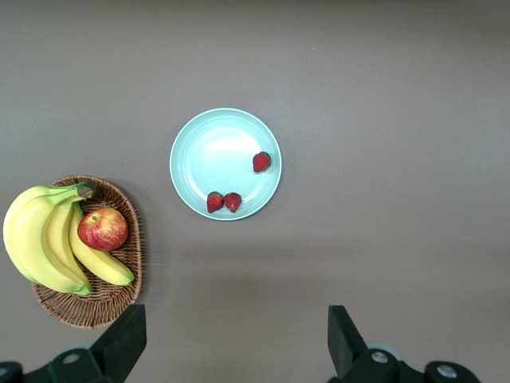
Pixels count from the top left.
- Would the apple @ <103, 229> be in the half of this photo touching the neighbouring image if the neighbour went on the left?
= yes
- Starting from the centre of the picture, which direction leads away from the apple @ <103, 229>, left or right?
= right
